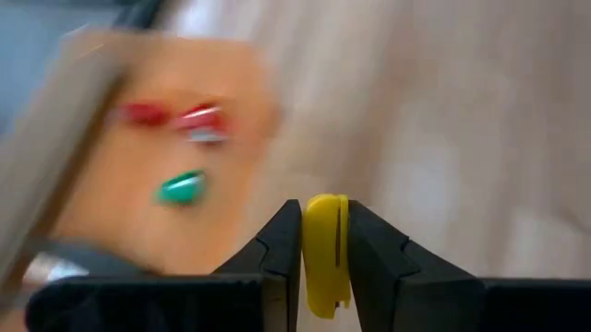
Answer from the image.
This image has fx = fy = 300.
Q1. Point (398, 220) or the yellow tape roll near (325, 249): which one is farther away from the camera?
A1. Point (398, 220) is the more distant one.

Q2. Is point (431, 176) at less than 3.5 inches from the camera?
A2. nope

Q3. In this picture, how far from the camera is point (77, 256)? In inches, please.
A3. The depth is 9.1 inches.

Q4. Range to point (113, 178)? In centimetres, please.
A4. Estimated at 28.0 centimetres.

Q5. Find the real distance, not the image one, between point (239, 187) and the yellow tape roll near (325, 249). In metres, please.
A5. They're about 0.165 metres apart.

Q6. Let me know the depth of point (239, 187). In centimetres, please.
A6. 24.5 centimetres.

